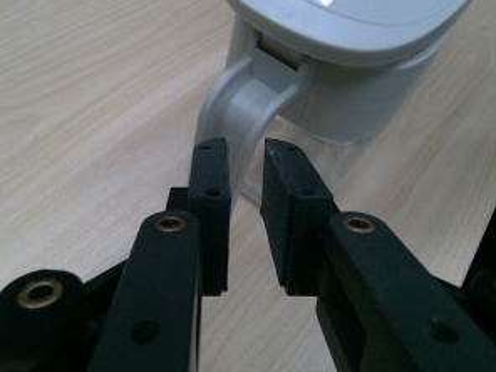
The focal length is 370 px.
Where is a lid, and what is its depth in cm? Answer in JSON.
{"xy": [361, 17], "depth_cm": 10.7}
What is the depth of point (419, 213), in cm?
21.1
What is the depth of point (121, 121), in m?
0.225
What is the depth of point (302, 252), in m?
0.079
